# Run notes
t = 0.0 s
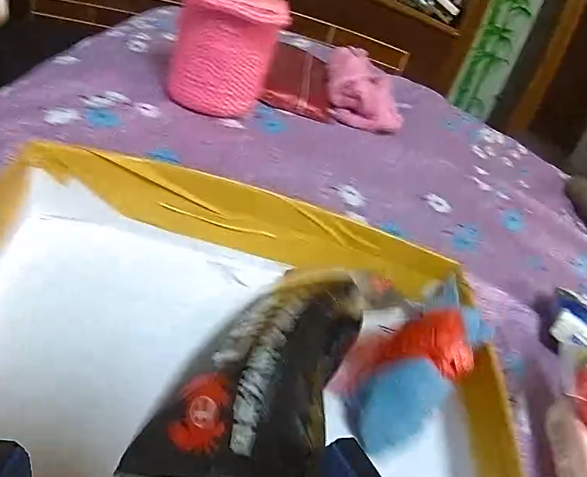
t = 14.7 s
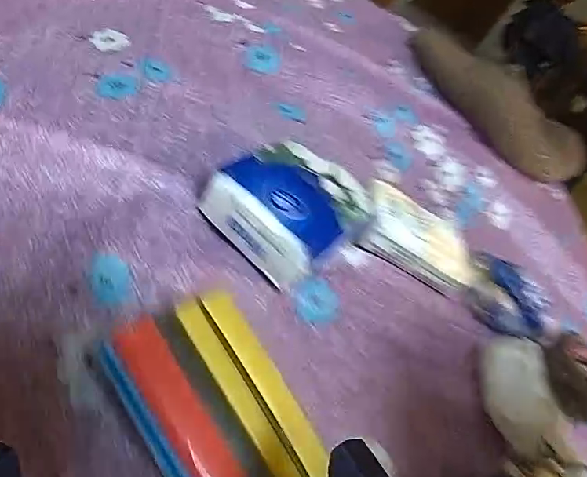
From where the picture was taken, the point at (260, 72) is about 29.9 cm away.
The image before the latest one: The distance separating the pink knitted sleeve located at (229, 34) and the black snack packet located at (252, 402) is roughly 27.8 cm.
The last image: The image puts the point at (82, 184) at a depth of 17.3 cm.
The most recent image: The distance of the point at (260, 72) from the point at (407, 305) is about 16.9 cm.
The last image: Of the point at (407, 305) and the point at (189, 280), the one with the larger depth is the point at (407, 305).
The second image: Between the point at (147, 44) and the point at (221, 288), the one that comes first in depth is the point at (221, 288).
